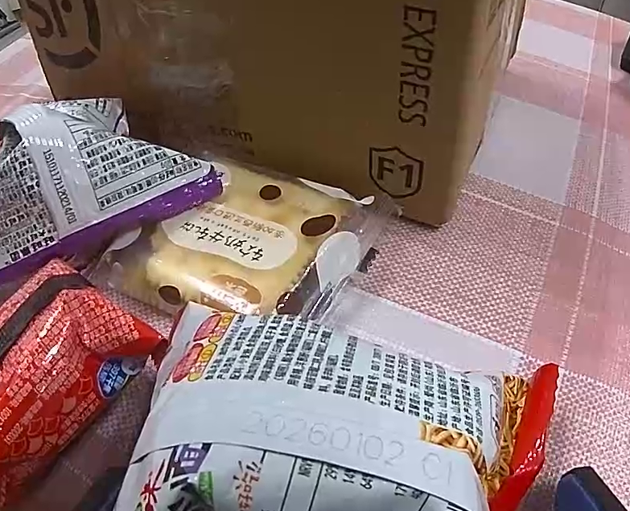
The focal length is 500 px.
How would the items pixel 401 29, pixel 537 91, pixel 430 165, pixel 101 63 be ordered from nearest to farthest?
pixel 401 29 < pixel 430 165 < pixel 101 63 < pixel 537 91

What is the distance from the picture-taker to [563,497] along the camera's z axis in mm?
94

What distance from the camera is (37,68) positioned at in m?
0.346

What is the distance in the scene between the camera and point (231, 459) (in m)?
0.074

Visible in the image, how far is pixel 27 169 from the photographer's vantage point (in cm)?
13.3

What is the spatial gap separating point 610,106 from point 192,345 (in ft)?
0.904

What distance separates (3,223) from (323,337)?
0.368ft

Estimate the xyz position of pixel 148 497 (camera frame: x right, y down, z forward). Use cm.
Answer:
(-2.9, 3.9, 7.2)

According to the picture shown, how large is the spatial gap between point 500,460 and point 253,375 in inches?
2.30

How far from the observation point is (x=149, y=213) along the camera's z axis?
0.157 meters

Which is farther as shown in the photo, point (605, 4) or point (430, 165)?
point (605, 4)

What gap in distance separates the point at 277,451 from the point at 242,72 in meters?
0.133

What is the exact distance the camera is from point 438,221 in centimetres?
17.4

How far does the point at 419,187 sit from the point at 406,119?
2.7 cm

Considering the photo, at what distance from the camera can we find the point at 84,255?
15.2cm

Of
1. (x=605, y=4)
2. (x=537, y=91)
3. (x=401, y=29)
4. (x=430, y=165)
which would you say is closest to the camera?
(x=401, y=29)

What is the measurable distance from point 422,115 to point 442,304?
0.060 m

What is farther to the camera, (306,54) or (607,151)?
(607,151)

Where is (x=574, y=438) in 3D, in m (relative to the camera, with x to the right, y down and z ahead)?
(0.075, 0.051, 0.121)

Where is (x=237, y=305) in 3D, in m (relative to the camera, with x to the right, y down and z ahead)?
(-0.022, 0.014, 0.138)

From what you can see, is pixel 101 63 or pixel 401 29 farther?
pixel 101 63

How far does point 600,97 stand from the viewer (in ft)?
0.842

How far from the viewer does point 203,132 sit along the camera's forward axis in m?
0.196
